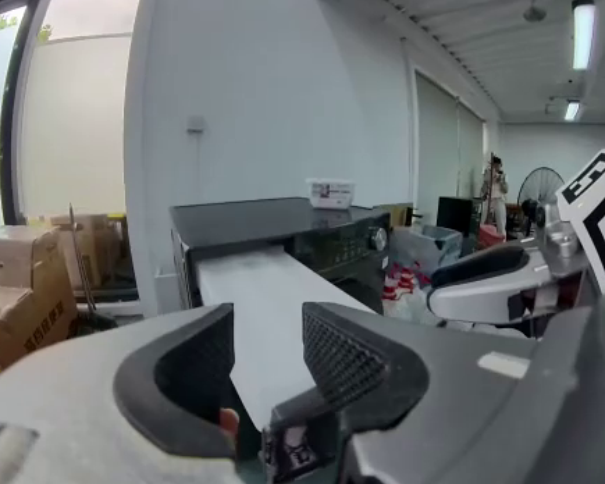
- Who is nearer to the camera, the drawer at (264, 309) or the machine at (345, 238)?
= drawer
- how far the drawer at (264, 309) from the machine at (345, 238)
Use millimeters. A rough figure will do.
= 308
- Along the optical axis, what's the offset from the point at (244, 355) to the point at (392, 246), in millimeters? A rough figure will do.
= 1669
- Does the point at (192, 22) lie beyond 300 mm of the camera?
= Yes.
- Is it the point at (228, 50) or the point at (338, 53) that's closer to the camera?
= point at (228, 50)
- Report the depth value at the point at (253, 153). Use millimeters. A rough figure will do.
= 1084
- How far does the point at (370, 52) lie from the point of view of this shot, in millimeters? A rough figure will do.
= 1325
